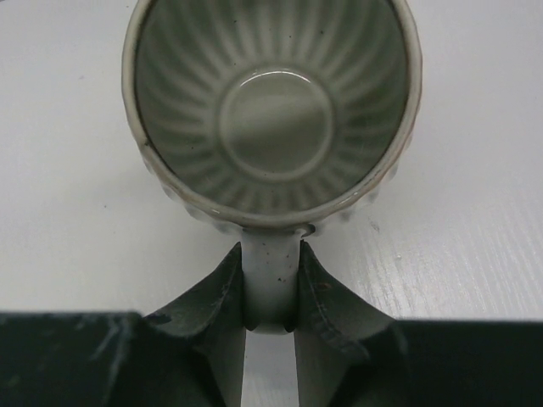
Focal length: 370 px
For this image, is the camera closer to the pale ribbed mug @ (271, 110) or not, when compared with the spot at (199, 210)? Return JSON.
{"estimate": false}
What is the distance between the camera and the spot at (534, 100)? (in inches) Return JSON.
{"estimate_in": 6.5}
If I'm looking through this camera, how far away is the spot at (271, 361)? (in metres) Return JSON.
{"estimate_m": 0.170}
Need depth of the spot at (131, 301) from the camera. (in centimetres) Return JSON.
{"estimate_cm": 18.3}
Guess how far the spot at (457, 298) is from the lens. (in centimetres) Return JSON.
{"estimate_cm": 16.1}
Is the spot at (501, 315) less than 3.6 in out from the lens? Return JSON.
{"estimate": false}
